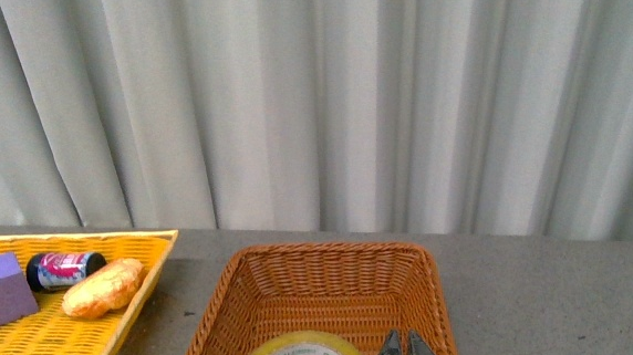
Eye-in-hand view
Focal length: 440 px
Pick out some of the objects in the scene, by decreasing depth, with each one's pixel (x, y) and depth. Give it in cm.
1. purple block: [17, 300]; 51.3 cm
2. orange bread roll: [113, 286]; 50.2 cm

